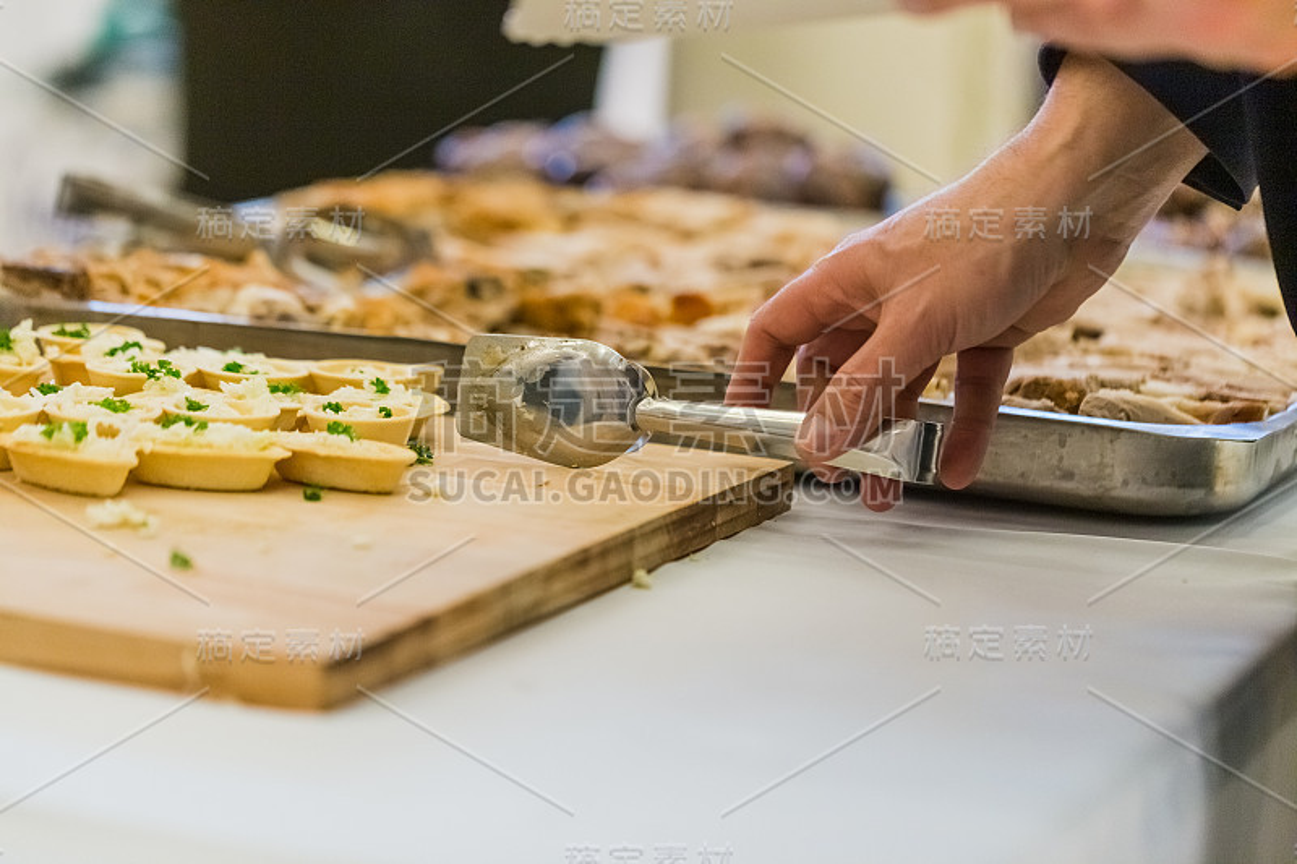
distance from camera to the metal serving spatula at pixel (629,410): 111 centimeters.
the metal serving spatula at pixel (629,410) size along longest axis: 24 centimeters.
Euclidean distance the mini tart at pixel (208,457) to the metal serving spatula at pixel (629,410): 21 centimeters.
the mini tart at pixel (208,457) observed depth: 106 centimeters.
